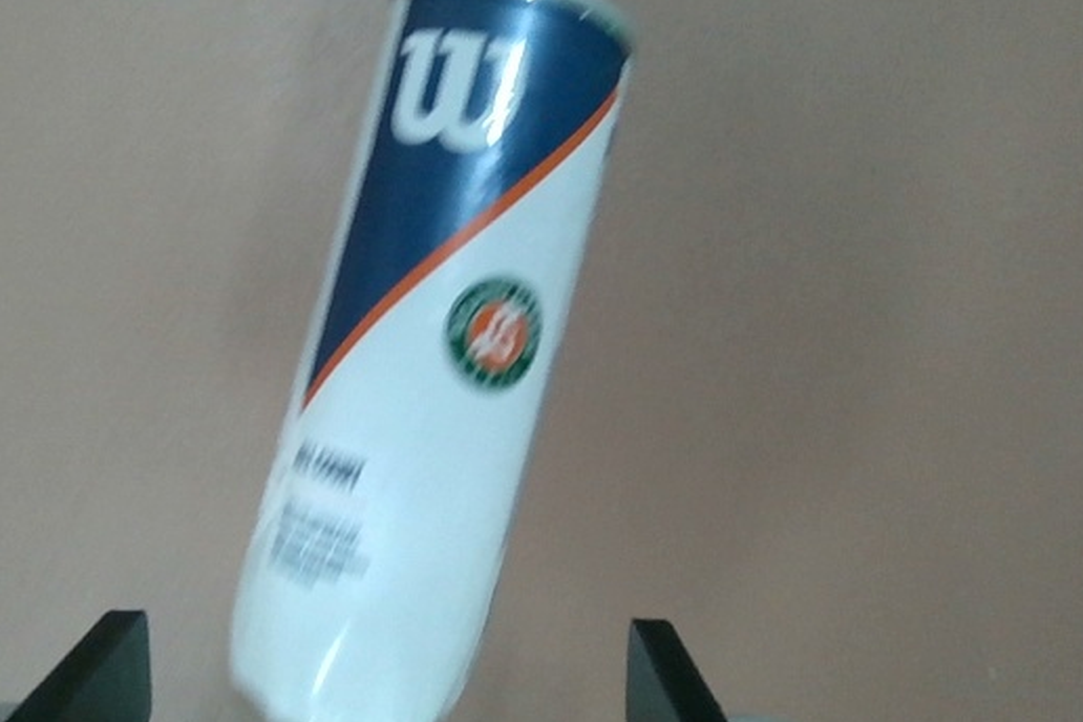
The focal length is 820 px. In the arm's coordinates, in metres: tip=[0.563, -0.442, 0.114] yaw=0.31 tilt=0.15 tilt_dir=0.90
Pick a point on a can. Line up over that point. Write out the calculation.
Can: at (376, 550)
Spot straight below the gripper: (379, 596)
Offset right in the image ≈ 0.000 m
Offset up in the image ≈ 0.013 m
Image right, in the arm's axes = (cos(yaw), sin(yaw)) = (cos(0.31), sin(0.31)) = (0.952, 0.305)
Image up, in the arm's axes = (-sin(yaw), cos(yaw)) = (-0.305, 0.952)
Move = offset right * image right + offset up * image up = 0.000 * (0.952, 0.305) + 0.013 * (-0.305, 0.952) = (-0.004, 0.012) m
New position = tip + move = (0.563, -0.442) + (-0.004, 0.012) = (0.559, -0.430) m
Length of the move = sqrt((-0.004)^2 + 0.012^2) = 0.013 m
Already lined up (within 0.02 m)? 0.013 < 0.02, so yes
